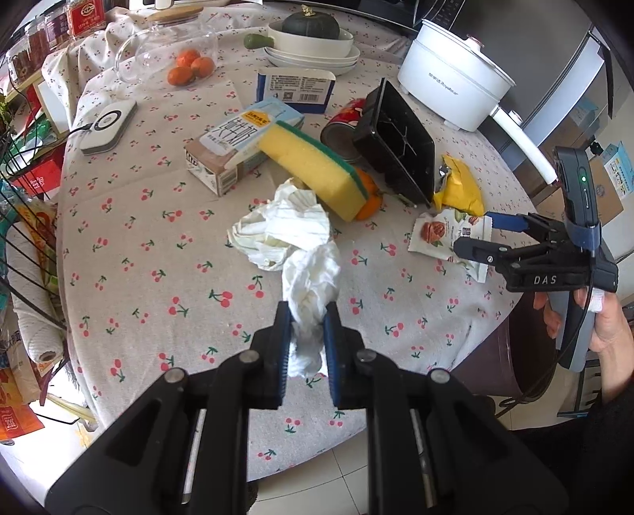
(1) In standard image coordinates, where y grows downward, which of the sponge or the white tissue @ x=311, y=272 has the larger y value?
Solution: The white tissue
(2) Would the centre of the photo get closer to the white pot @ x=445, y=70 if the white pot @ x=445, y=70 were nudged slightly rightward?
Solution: No
